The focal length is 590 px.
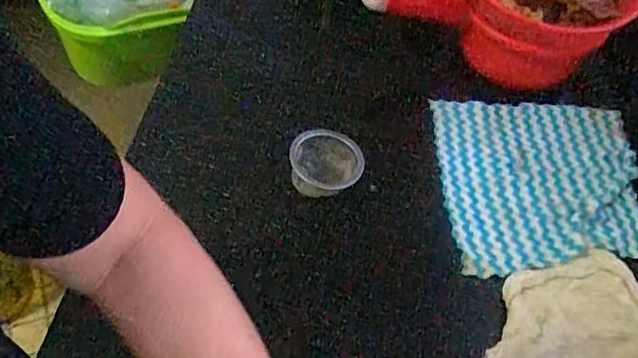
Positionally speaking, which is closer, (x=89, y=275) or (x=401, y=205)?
(x=89, y=275)

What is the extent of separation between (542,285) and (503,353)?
8.4 centimetres

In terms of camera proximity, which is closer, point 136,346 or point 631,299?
point 136,346

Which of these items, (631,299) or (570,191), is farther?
(570,191)

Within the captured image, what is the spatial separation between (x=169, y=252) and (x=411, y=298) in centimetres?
28.6

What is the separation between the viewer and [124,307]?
0.324 metres

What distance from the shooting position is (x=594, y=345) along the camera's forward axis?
51.8 centimetres

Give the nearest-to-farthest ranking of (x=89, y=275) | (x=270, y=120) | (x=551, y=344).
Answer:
(x=89, y=275)
(x=551, y=344)
(x=270, y=120)

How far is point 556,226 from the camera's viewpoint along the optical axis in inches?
23.47

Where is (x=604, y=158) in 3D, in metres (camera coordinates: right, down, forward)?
(0.317, -0.023, 0.657)

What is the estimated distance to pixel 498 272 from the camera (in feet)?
1.847

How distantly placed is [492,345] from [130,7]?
61.4cm

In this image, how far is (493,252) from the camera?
577 millimetres

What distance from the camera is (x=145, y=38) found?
77.8 cm

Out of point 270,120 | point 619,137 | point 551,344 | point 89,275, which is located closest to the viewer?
point 89,275

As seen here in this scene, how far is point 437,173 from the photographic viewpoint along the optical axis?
24.68 inches

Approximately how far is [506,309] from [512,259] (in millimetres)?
61

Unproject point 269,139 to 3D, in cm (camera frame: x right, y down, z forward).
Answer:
(-4.8, -3.9, 57.8)

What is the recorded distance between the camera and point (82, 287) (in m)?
0.326

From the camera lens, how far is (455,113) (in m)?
0.682

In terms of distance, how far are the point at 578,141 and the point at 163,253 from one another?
1.699ft

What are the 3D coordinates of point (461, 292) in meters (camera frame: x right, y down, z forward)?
(0.132, 0.105, 0.548)

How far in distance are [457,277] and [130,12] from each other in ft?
1.785
